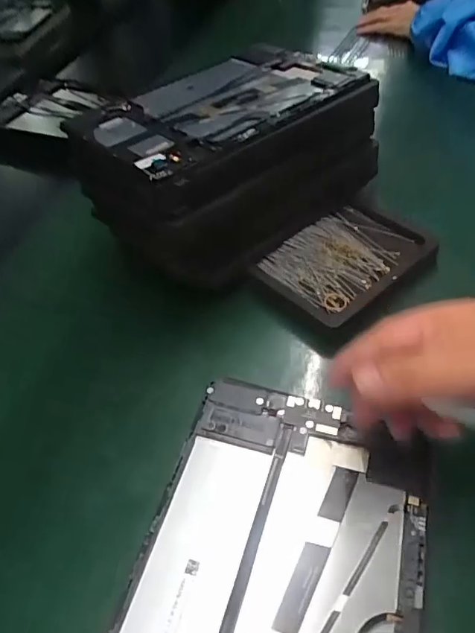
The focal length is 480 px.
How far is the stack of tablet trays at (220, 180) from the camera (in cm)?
45.5
